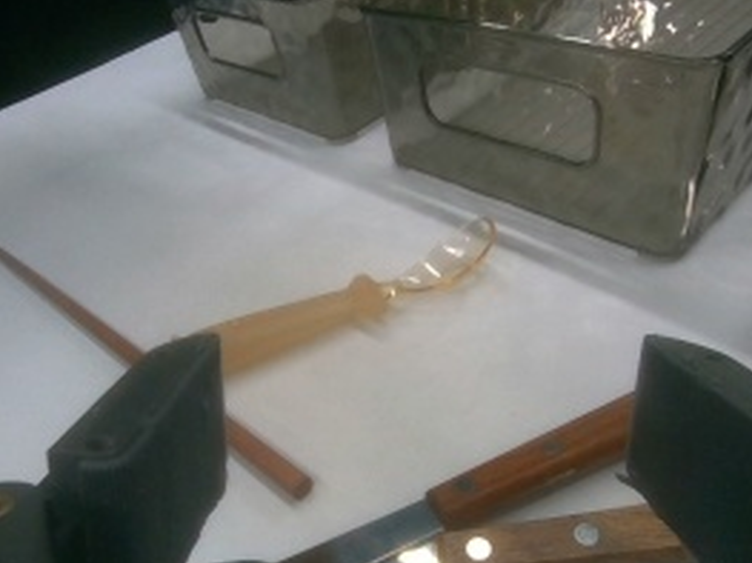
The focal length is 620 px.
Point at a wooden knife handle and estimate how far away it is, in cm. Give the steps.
Pixel: (584, 447)
Edges: (528, 445), (548, 489)
Size in pixels = sqrt((548 - 528)**2 + (489 - 445)**2) = 48 px
Actual size ~ 1.3 cm
Depth = focal length * actual size / size in pixels = 620 * 1.3 / 48 = 16.8 cm
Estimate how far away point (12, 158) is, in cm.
40.8
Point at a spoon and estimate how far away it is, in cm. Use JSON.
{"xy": [267, 332], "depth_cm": 23.3}
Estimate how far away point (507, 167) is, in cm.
25.8
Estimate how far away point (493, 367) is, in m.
0.212
